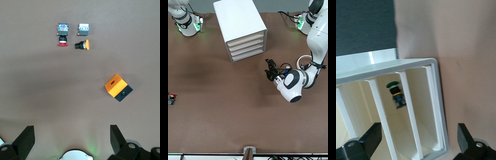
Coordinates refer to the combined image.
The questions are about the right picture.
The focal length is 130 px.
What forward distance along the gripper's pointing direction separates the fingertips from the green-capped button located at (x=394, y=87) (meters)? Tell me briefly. Looks like 0.227 meters.
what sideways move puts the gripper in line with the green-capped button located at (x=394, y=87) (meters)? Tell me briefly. Approximately 0.091 meters to the left.
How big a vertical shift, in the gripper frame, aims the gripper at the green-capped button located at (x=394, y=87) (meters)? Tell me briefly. That's 0.024 meters up, gripper frame.
